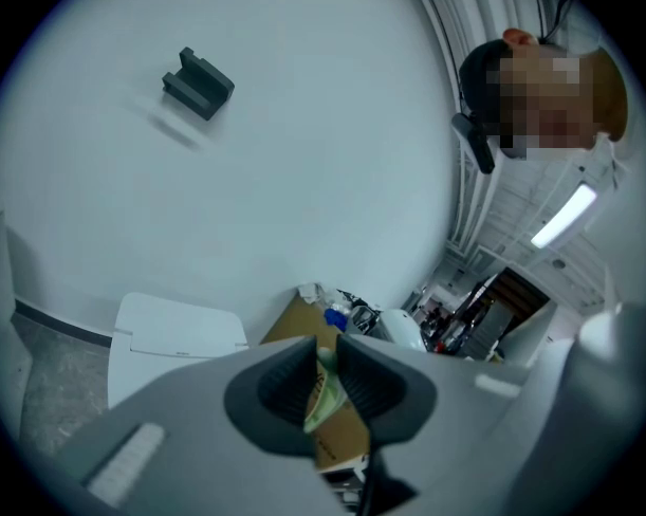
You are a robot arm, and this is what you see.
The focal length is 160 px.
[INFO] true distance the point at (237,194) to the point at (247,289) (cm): 41.9
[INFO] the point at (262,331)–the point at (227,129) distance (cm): 99.4
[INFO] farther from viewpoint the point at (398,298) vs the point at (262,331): point at (398,298)
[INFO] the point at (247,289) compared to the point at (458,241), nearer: point at (247,289)
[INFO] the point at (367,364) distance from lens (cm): 7.8
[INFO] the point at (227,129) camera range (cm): 34.6
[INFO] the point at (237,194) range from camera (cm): 46.6
